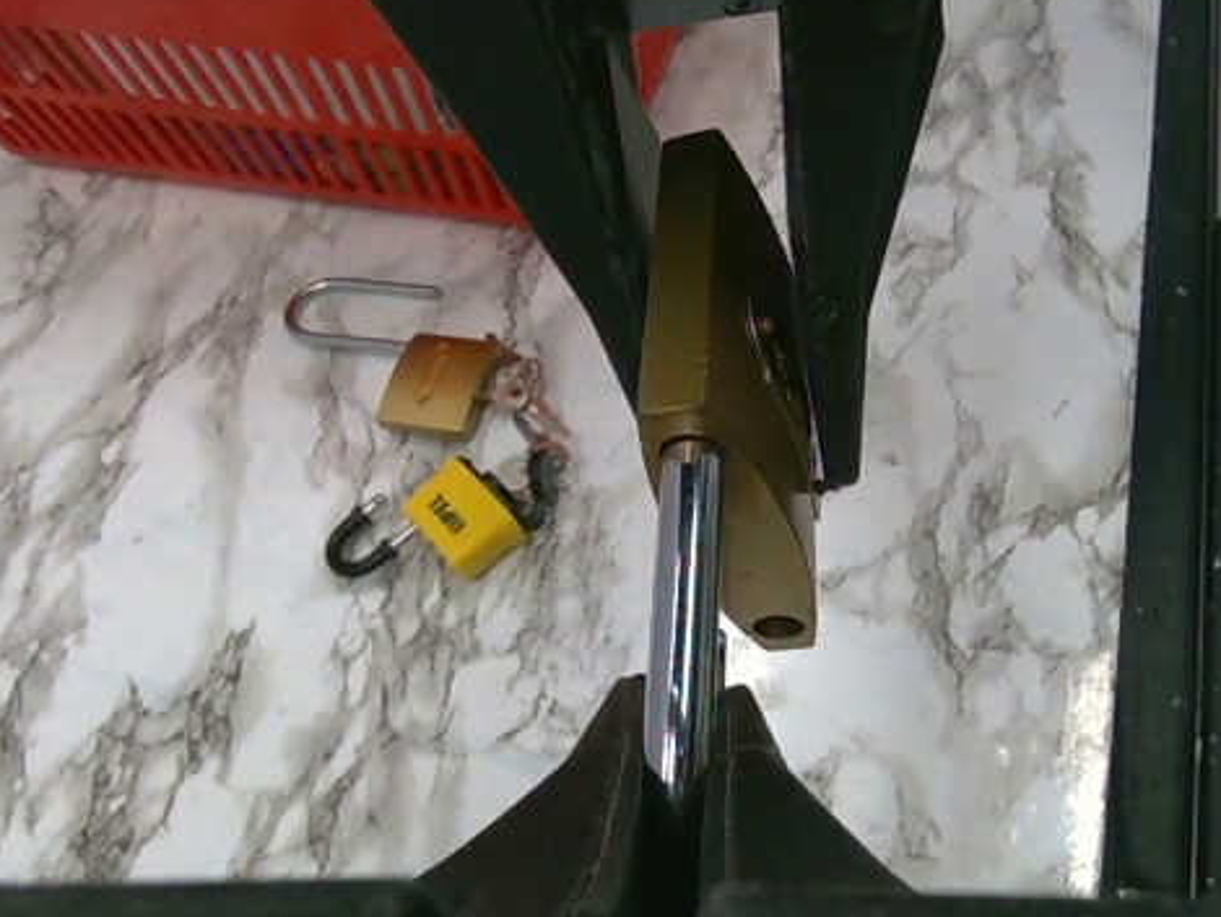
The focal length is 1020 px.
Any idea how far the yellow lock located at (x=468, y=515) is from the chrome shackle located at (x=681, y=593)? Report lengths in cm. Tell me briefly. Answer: Straight line: 35.0 centimeters.
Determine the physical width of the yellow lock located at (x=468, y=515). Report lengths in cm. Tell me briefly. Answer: I'd say 4.7 centimeters.
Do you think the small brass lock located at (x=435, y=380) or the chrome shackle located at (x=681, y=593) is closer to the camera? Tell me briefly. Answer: Pretty sure it's the chrome shackle.
